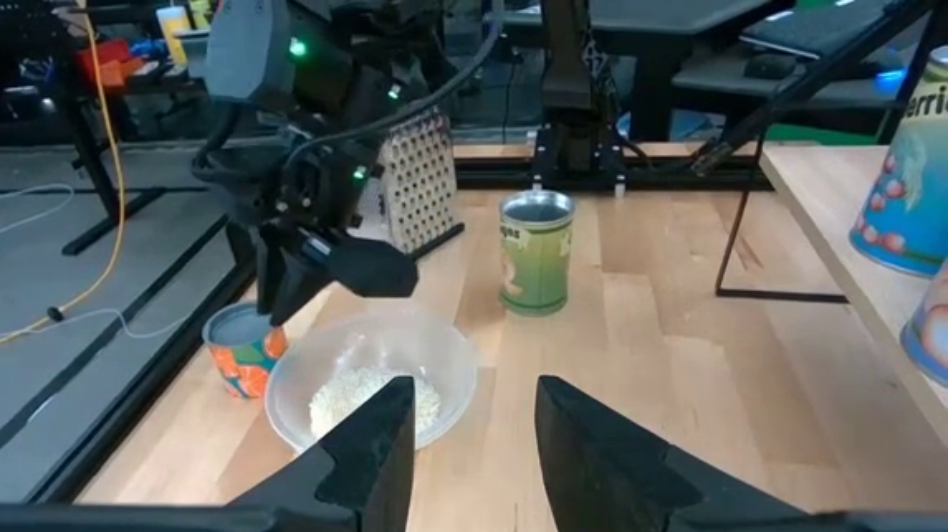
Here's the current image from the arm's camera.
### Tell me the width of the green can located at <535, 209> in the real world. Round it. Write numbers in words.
six centimetres

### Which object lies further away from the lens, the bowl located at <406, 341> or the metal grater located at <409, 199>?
the metal grater

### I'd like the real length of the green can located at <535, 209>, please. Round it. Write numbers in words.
twelve centimetres

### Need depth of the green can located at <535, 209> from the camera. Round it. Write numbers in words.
fifty centimetres

